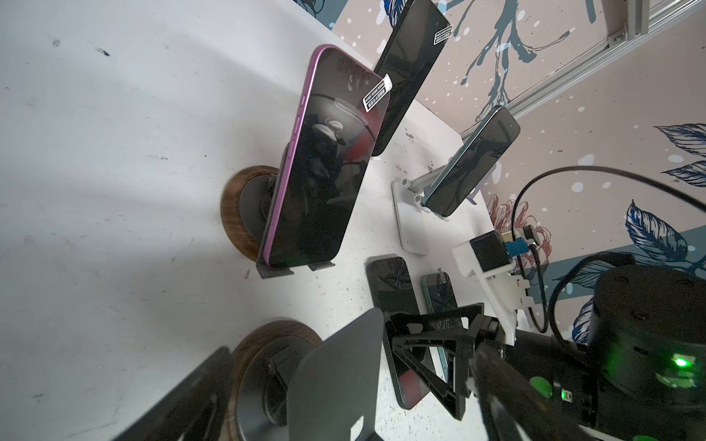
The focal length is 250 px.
What's your best estimate of how long the purple phone at 329,149 is (cm)?
Answer: Looks like 14 centimeters.
Estimate the camera's range to the purple phone at 329,149. In cm, please.
Answer: Depth: 17 centimeters.
